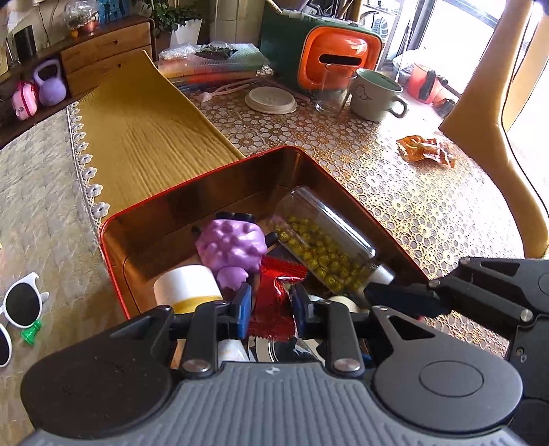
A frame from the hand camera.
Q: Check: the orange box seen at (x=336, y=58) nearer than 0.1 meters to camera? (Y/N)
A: N.
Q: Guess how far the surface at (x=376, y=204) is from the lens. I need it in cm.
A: 28.8 centimeters.
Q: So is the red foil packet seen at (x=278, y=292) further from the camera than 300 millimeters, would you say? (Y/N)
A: N.
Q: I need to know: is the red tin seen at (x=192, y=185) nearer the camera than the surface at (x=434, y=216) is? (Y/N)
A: Y.
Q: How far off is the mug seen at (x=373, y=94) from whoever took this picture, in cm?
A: 35.3 centimeters.
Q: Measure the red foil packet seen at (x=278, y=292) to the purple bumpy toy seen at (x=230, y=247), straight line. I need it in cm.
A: 4.8 centimeters.
